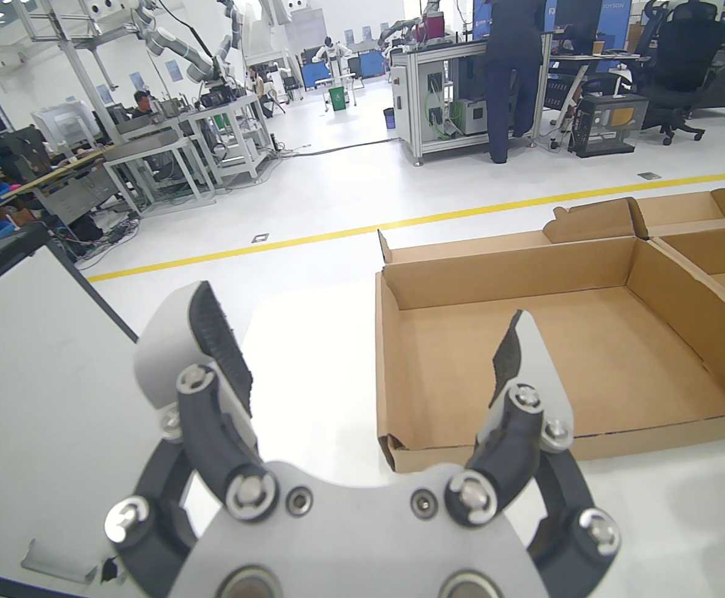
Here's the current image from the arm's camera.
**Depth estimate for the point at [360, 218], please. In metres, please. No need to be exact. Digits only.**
2.28

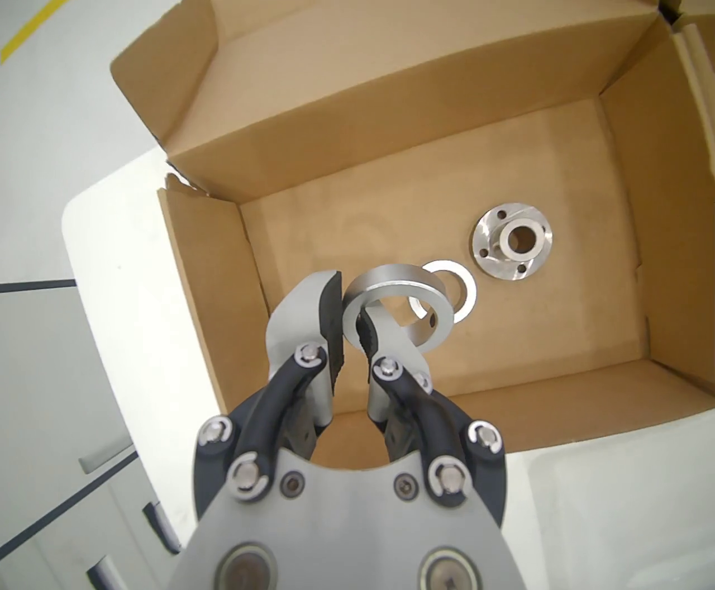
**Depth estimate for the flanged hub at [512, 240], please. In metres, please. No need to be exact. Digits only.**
0.19

